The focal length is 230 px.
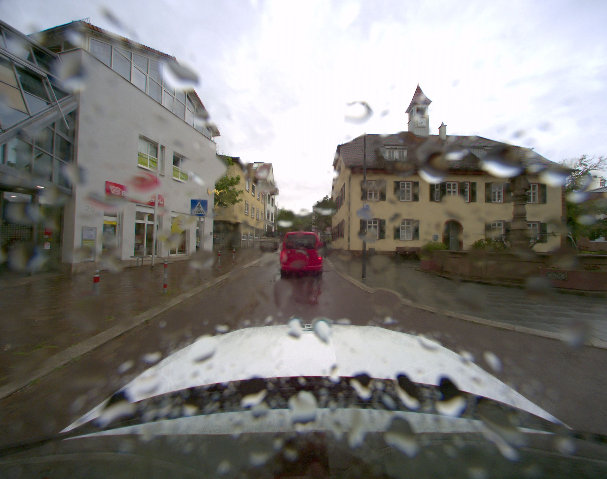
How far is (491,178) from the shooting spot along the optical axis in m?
18.0

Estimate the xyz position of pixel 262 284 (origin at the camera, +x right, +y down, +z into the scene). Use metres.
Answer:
(-1.43, 1.47, 7.21)

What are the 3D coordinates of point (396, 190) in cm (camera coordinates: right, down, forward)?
(704, -377, 1811)

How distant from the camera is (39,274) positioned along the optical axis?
8.12m

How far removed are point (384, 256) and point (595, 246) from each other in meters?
42.0

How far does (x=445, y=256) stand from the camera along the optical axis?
1005cm

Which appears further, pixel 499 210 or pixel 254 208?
pixel 254 208

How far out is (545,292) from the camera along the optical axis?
6.39 metres

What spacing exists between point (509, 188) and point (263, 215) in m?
35.9

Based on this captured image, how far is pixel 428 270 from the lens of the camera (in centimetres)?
1024

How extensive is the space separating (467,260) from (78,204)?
49.1 ft

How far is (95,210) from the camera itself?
934cm

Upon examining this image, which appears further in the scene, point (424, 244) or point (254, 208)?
point (254, 208)

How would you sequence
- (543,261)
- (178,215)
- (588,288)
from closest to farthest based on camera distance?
(588,288) → (543,261) → (178,215)

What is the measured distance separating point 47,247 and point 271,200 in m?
39.6

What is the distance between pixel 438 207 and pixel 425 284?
13.2 m

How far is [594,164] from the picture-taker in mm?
23380

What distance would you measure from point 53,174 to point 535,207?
29.3 meters

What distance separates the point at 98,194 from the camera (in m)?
9.43

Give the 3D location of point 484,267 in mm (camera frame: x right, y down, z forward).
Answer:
(6299, 1039, 8109)

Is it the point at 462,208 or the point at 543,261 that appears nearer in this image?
the point at 543,261

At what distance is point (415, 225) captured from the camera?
59.0 ft

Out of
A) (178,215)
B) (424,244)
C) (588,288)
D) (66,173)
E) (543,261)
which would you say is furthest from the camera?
(424,244)
